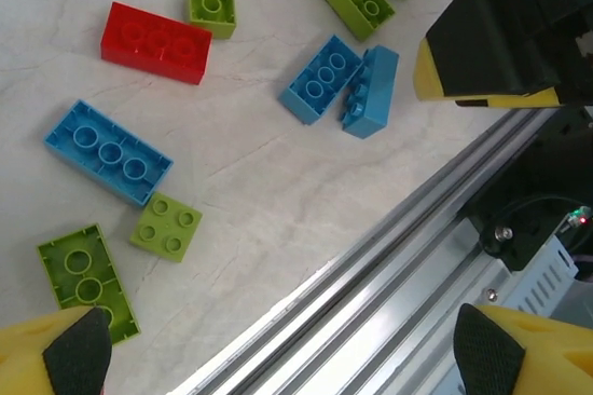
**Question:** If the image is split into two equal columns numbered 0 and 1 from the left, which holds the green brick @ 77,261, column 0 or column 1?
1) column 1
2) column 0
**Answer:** 2

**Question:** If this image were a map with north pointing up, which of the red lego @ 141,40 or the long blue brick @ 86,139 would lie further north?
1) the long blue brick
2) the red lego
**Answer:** 2

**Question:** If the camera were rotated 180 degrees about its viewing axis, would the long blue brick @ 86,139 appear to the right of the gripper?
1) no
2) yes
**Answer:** 2

